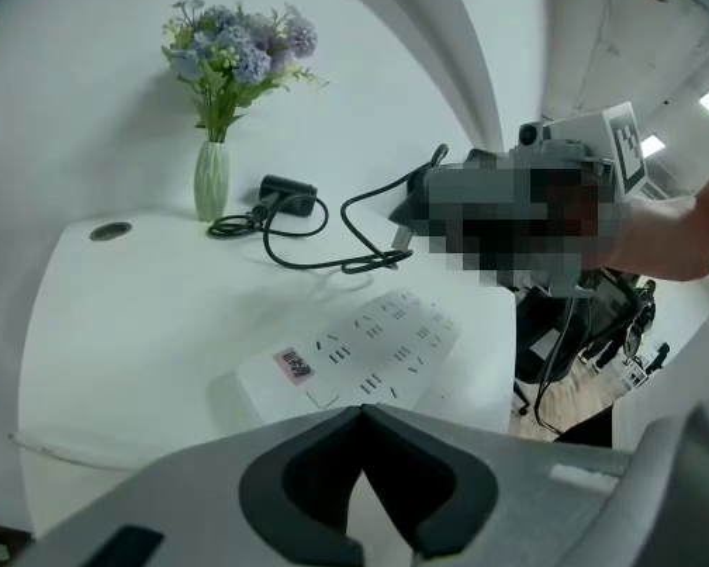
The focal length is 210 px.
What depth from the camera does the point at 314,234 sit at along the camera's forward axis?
0.38 m

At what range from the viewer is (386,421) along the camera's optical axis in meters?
0.08

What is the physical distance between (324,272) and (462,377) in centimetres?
21.5

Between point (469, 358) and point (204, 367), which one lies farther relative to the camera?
point (469, 358)

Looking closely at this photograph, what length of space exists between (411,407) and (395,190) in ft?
3.15

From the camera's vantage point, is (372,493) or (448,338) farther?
(448,338)

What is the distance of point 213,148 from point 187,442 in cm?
35.8

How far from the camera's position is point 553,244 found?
0.11m

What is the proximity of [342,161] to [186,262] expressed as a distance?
1.816 feet

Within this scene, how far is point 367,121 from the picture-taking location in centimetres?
58.8

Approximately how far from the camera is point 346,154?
60.8 centimetres

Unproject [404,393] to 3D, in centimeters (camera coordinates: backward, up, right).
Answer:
(-13.0, -7.4, 3.3)

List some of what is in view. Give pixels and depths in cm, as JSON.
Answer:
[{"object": "strip", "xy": [356, 353], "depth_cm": 14.7}]

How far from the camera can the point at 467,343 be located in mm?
249

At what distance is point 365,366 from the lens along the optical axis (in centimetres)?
14.0

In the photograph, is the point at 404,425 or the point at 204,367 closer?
the point at 404,425

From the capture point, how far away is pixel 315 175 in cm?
57.4

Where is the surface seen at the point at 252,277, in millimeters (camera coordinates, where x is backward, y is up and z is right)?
(-236, 7, -119)
